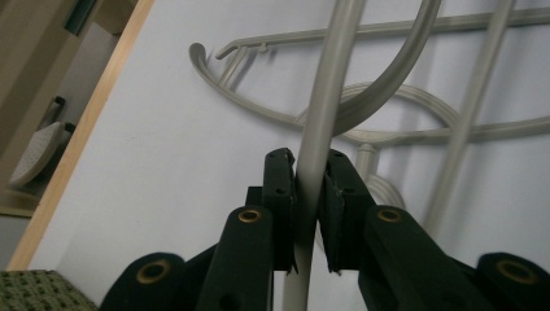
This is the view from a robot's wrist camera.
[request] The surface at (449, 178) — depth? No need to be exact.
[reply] About 7 in.
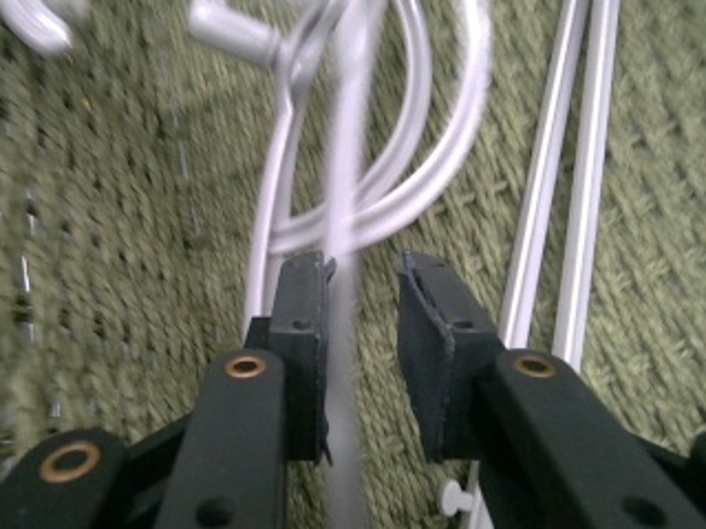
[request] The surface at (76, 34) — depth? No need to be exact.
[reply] About 6 in.
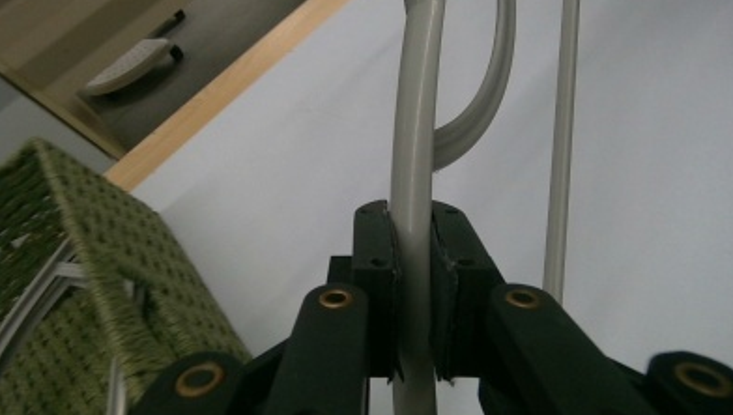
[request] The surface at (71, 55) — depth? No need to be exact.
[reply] About 45 in.
